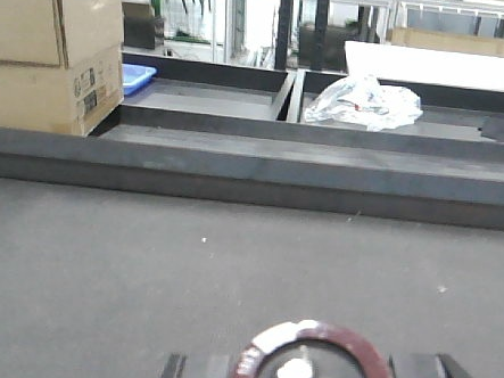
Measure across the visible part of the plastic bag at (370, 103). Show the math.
Physical size: about 26.8 cm
Endpoints: (319, 96), (420, 110)
Size in pixels = sqrt((420 - 319)^2 + (110 - 96)^2) = 102 px
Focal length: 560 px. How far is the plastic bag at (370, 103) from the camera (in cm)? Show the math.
Distance = focal length * physical size / size in pixels = 560 * 26.8 / 102 = 147.1 cm
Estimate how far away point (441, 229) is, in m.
0.824
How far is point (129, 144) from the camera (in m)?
0.790
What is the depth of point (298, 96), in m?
1.504
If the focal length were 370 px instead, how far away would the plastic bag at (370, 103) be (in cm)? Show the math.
Distance = focal length * physical size / size in pixels = 370 * 26.8 / 102 = 97.2 cm
